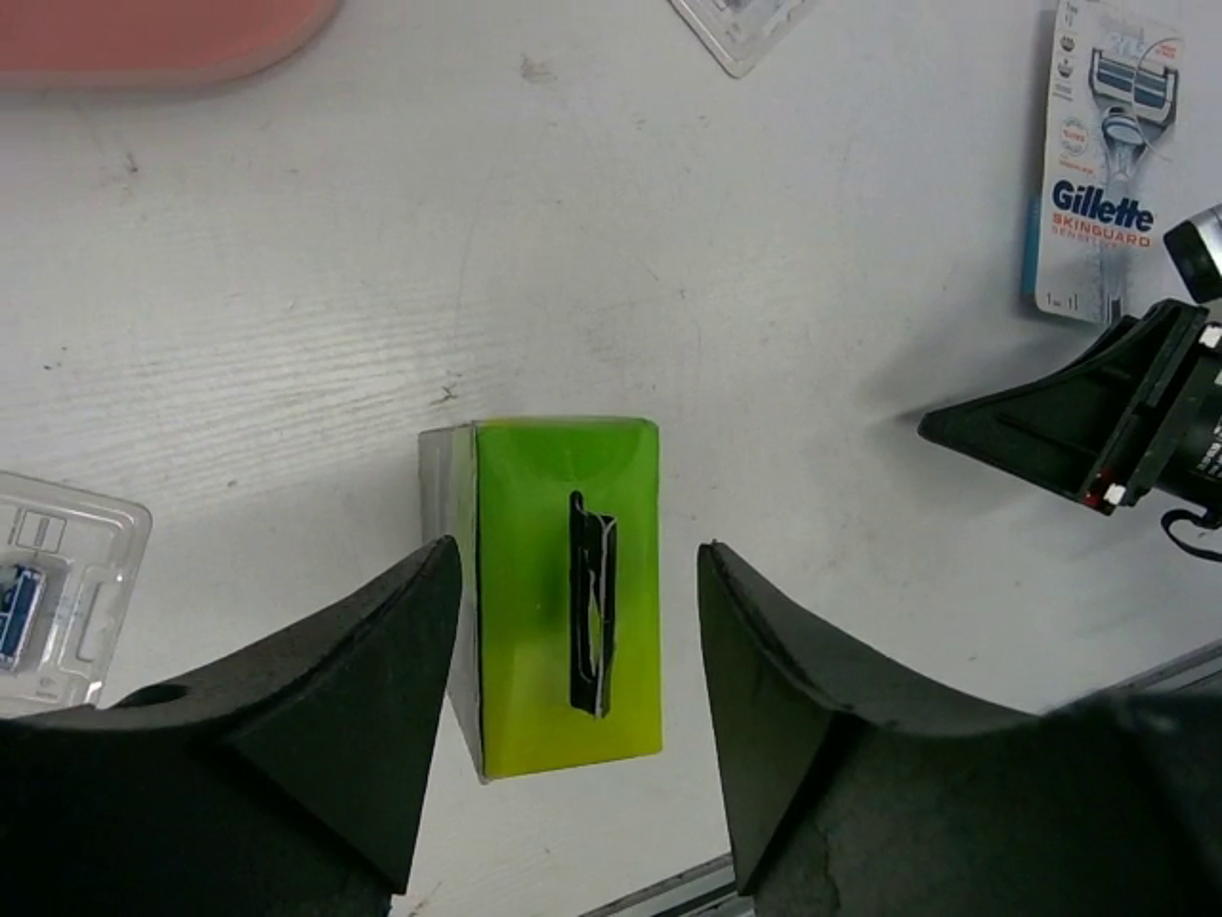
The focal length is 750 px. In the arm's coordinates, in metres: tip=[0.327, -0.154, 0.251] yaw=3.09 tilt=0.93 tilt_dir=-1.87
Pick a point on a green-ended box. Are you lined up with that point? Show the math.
Green-ended box: at (545, 501)
Going straight down, the gripper lands at: (535, 534)
Error right in the picture: about 0.003 m
Error up in the picture: about 0.009 m
Picture right, in the arm's axes = (cos(yaw), sin(yaw)) = (cos(3.09), sin(3.09)) = (-0.999, 0.052)
Picture up, in the arm's axes = (-sin(yaw), cos(yaw)) = (-0.052, -0.999)
Move = error right * picture right + error up * picture up = 0.003 * (-0.999, 0.052) + 0.009 * (-0.052, -0.999) = (-0.003, -0.009) m
Goal = tip + move = (0.327, -0.154) + (-0.003, -0.009) = (0.324, -0.163) m
Distance to move = sqrt((-0.003)^2 + (-0.009)^2) = 0.009 m
Lined up (within 0.02 m)? 0.009 < 0.02, so yes
